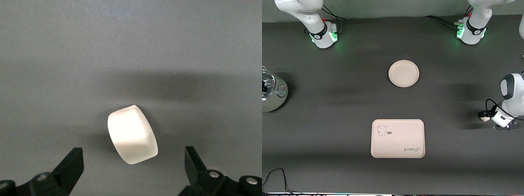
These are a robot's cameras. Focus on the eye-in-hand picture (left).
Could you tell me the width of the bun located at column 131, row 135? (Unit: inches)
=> ~1.6 in
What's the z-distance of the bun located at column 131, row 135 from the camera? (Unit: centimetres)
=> ~17.0 cm
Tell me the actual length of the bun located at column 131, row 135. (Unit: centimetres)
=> ~5.8 cm
